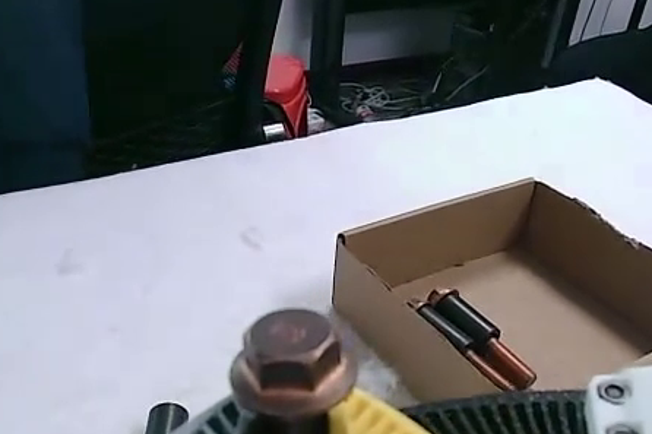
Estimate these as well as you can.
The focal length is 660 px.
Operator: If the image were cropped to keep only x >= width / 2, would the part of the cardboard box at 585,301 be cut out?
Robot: no
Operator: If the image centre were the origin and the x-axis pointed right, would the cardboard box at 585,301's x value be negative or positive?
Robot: positive
